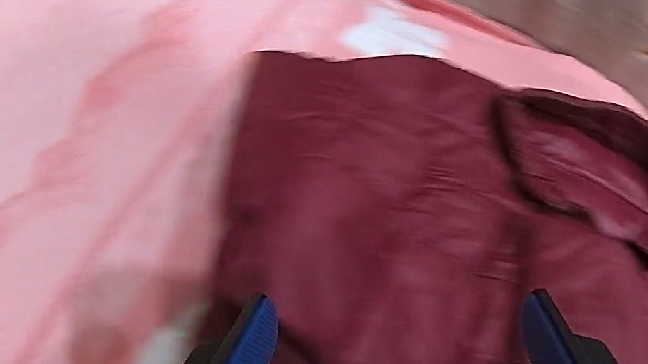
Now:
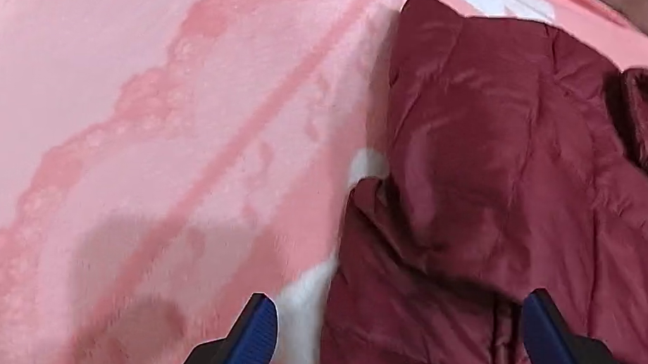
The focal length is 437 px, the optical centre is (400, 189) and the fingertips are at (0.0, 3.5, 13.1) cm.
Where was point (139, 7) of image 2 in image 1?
[50, 84]
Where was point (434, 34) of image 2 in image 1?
[291, 88]
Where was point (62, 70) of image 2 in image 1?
out of view
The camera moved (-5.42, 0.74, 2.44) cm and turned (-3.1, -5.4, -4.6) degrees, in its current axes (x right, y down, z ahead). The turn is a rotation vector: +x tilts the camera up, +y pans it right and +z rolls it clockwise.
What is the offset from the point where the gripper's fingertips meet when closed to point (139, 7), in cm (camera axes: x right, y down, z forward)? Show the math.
In image 1: (50, 84)
Lens distortion: noticeable, but triangulation still works here
With the camera's turn undone = (50, 84) rotated by (3.1, 5.4, 4.6) degrees = (118, 42)
Shift in y = 42 - 7 = 35 px
Pixels from centre = 42 - 189 = -147 px
Depth = (focal length * move down - pixels from centre * move ahead) / shift = (437 * 0.74 - (-147) * 2.44) / 35 = (323.38 - (-358.68)) / 35 = 682.06 / 35 = 19.5 cm
Right of the camera ≈ -14.5 cm
Down from the camera ≈ -10.1 cm
Offset = (right, down, depth) - fingertips = (-14.5, -10.1, 19.5) - (0.0, 3.5, 13.1) = (-14.5, -13.6, 6.4) cm
Between the fingers? no
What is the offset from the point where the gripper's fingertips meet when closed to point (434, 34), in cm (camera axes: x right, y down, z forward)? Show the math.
In image 1: (291, 88)
Lens distortion: small
With the camera's turn undone = (291, 88) rotated by (3.1, 5.4, 4.6) degrees = (342, 58)
Shift in x = 342 - 434 = -92 px
Pixels from centre = 342 - 400 = -58 px
Depth = (focal length * move right - pixels from centre * move ahead) / shift = (437 * (-5.42) - (-58) * 2.44) / (-92) = (-2368.54 - (-141.52)) / (-92) = -2227.02 / (-92) = 24.2 cm
Right of the camera ≈ 1.9 cm
Down from the camera ≈ -9.0 cm
Offset = (right, down, depth) - fingertips = (1.9, -9.0, 24.2) - (0.0, 3.5, 13.1) = (1.9, -12.5, 11.1) cm
Between the fingers? no
